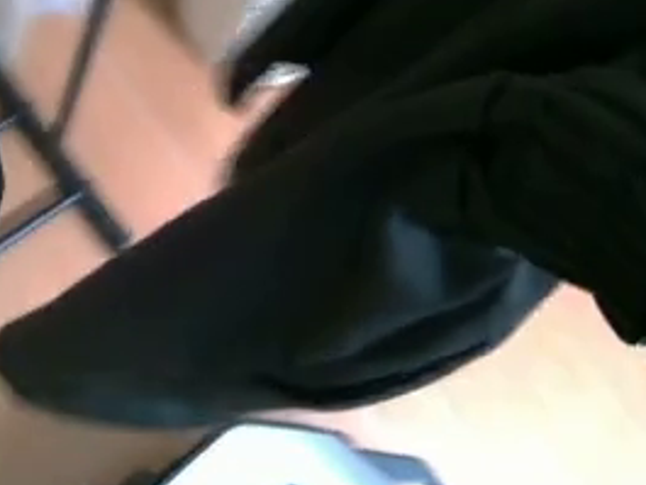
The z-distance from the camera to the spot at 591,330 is 1.63 m.
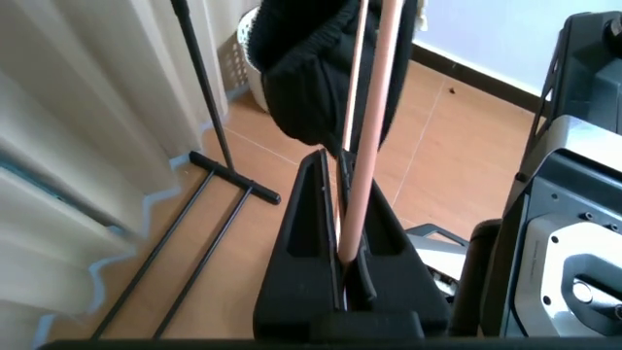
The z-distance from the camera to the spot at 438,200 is 1.29 m.
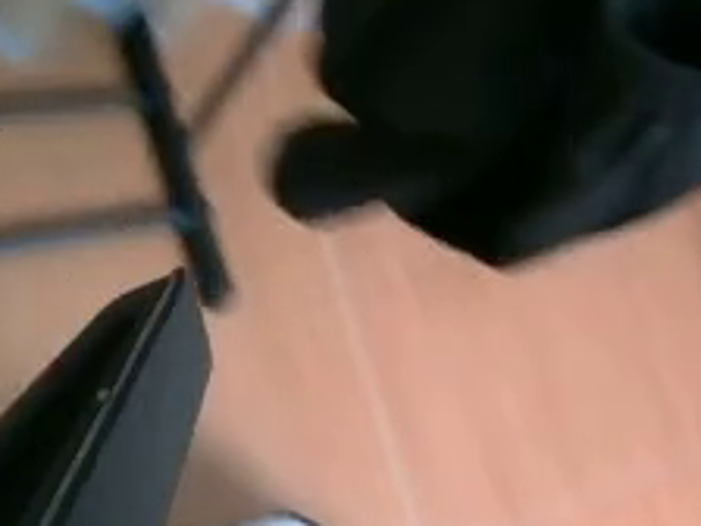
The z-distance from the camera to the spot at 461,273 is 1.54 m.
